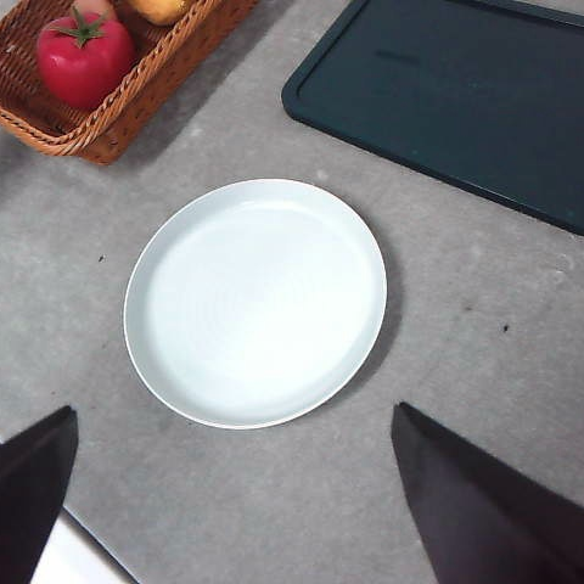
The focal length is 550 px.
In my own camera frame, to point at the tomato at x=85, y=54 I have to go up.
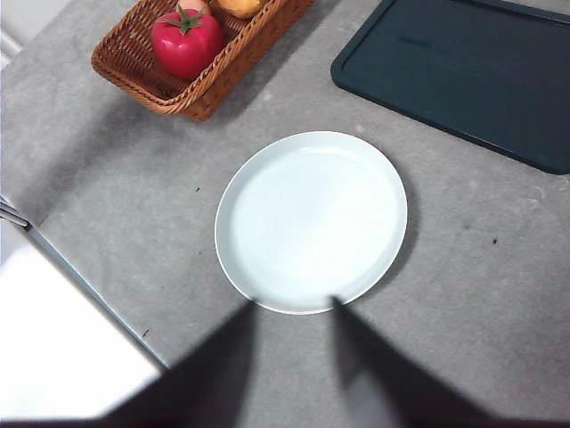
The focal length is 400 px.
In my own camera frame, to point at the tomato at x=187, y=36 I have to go up.
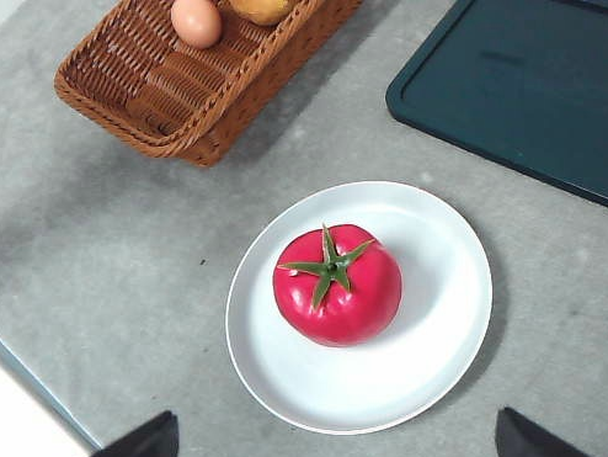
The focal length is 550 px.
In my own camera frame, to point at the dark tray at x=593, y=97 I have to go up.
